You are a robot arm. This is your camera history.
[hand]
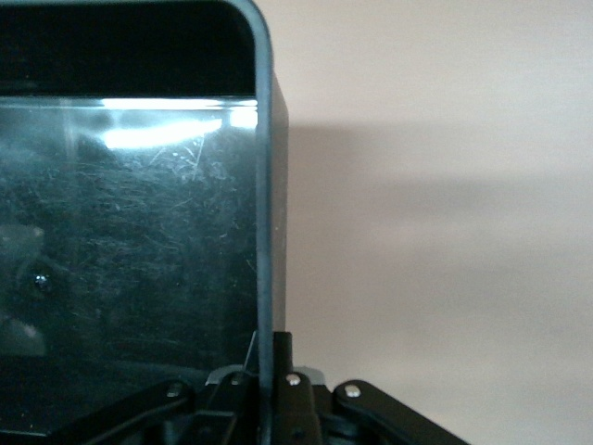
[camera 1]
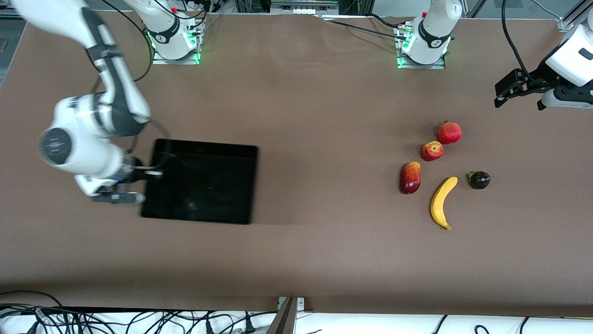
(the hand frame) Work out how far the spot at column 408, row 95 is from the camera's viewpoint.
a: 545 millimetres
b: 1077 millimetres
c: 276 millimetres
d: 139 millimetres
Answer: c
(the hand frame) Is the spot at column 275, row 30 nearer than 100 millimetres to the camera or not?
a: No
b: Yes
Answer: a
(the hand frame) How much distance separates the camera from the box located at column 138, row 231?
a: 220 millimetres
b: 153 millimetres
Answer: a
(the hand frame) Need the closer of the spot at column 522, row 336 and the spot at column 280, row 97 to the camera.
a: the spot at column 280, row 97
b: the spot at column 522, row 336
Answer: a
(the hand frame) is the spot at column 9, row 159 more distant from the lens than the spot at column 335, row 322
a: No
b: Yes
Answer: a
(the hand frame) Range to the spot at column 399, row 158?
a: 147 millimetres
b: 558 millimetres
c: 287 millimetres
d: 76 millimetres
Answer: c
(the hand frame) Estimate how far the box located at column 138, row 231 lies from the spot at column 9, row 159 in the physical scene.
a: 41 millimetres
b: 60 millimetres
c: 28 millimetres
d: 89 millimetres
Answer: d
